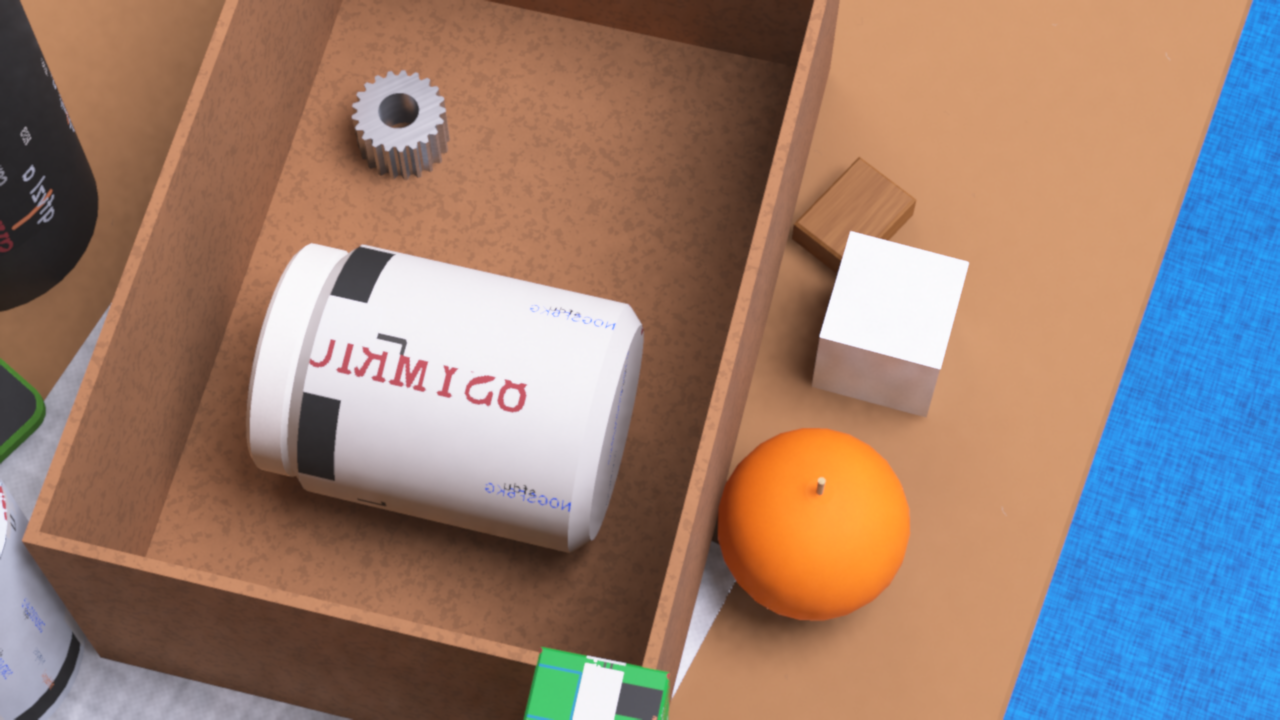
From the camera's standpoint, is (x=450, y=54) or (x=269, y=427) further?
(x=450, y=54)

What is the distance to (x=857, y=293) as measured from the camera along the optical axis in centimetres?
86.5

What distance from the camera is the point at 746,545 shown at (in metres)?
0.82

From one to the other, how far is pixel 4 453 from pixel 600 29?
0.28m

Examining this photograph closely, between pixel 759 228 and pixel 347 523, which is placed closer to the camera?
pixel 759 228

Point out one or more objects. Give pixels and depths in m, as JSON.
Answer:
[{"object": "block", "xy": [854, 212], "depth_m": 0.912}]

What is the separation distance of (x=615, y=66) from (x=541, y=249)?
0.09m

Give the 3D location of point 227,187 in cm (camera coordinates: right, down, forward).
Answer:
(-14.8, -6.2, 86.2)

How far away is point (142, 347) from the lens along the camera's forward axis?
2.644 ft

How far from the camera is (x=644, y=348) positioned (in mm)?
900

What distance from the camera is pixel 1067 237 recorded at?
925mm

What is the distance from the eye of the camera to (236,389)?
0.89 meters

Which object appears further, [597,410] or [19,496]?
[19,496]

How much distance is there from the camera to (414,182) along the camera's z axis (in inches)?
36.56

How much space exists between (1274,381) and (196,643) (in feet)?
3.26

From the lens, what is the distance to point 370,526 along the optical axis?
87.0 cm

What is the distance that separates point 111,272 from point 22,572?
0.605 feet

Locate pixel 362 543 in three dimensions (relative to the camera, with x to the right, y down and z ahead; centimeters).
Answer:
(-10.0, 6.6, 86.7)
